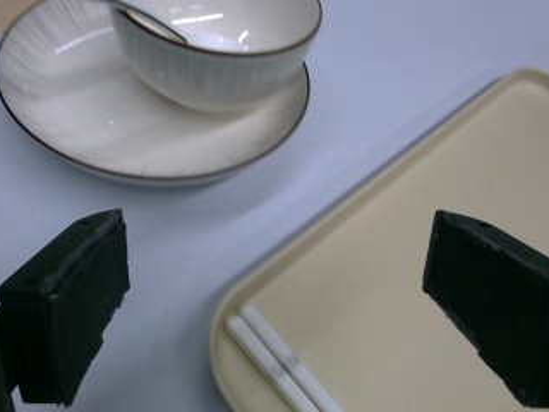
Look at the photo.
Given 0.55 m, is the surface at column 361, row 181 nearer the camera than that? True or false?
true
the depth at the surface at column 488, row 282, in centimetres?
Somewhere near 8.1 cm.
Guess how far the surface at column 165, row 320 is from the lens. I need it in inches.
It's 6.8 in away.
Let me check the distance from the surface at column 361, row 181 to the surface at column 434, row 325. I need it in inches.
The distance is about 3.7 in.
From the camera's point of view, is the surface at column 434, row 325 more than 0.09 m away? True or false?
true
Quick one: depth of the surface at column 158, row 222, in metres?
0.199 m or so.
